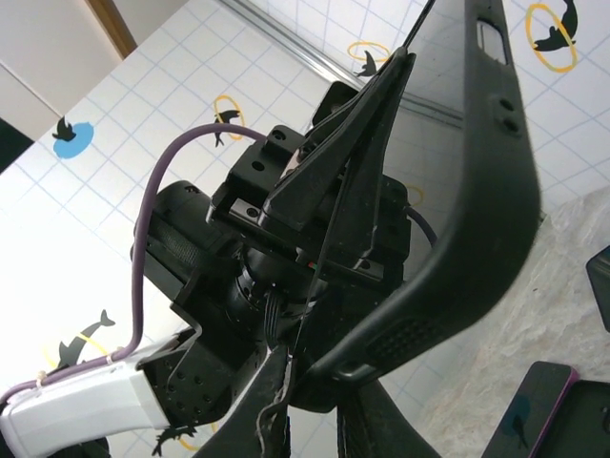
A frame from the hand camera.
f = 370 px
Could you estimate how far the spot at (267,65) is from the camera?
A. 12.5 inches
B. 33.9 inches
C. 20.5 inches
Answer:
B.
Could you estimate how far the spot at (44,194) is from the camera?
A. 54.1 inches
B. 97.3 inches
C. 30.1 inches
Answer:
C.
Could you estimate how far the spot at (532,322) is from the camera?
A. 34.0 inches
B. 85.9 inches
C. 21.3 inches
D. 54.0 inches
Answer:
C.
Could you estimate how far the spot at (449,414) is from the camera?
A. 22.3 inches
B. 48.2 inches
Answer:
A.
